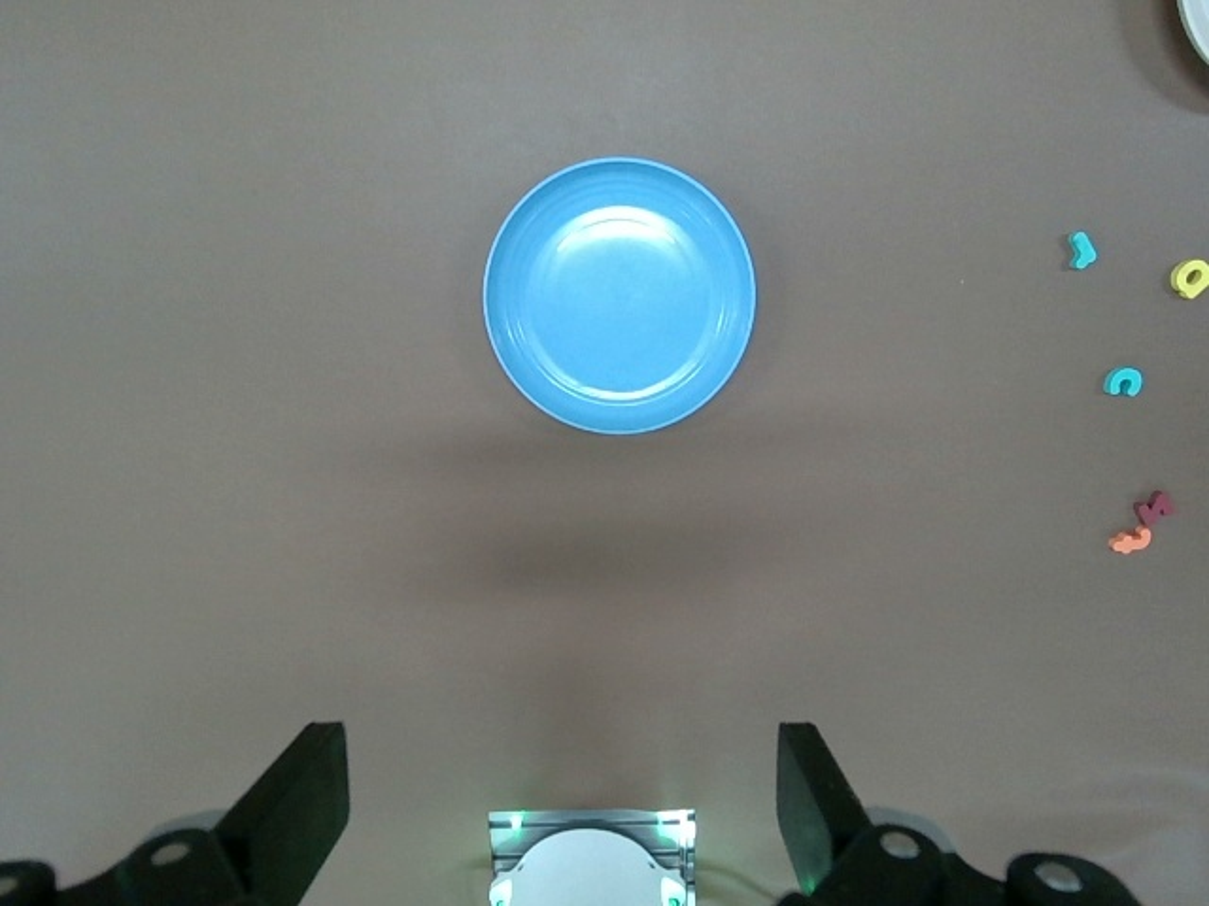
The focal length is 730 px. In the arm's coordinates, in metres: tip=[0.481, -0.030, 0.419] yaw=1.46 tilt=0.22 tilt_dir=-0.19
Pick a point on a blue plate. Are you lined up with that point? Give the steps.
Blue plate: pixel (618, 284)
Going straight down, the gripper lands at: (604, 376)
Error right in the picture: about 0.011 m
Error up in the picture: about 0.069 m
Picture right, in the arm's axes = (cos(yaw), sin(yaw)) = (cos(1.46), sin(1.46)) = (0.111, 0.994)
Picture up, in the arm's axes = (-sin(yaw), cos(yaw)) = (-0.994, 0.111)
Move = error right * picture right + error up * picture up = 0.011 * (0.111, 0.994) + 0.069 * (-0.994, 0.111) = (-0.067, 0.019) m
Goal = tip + move = (0.481, -0.030) + (-0.067, 0.019) = (0.414, -0.011) m
Distance to move = sqrt((-0.067)^2 + 0.019^2) = 0.070 m
Lined up (within 0.02 m)? 0.070 >= 0.02, so no
